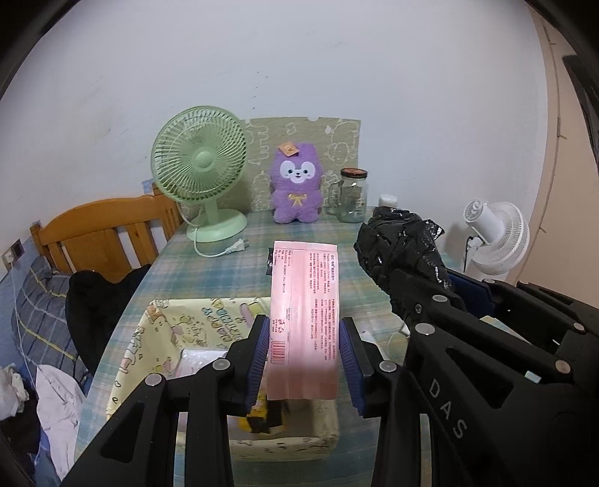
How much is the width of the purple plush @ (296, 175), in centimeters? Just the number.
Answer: 13
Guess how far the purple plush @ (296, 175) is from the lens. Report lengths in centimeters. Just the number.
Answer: 56
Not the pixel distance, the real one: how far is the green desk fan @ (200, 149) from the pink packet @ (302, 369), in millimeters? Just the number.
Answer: 439
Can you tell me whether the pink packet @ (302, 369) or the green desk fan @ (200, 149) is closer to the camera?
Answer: pink packet
